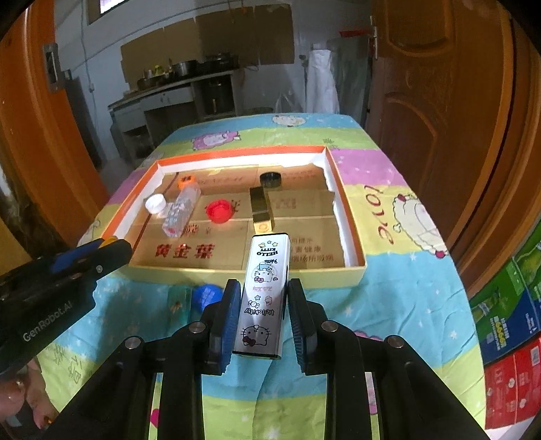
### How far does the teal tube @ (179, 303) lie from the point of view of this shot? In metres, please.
0.176 m

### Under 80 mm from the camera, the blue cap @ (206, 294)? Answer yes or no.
No

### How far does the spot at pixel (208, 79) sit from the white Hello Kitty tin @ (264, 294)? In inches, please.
72.4 in

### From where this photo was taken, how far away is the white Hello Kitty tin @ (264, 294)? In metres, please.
0.116 m

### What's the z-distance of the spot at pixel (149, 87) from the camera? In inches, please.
54.9 in

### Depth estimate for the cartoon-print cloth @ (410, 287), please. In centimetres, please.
17.8 cm

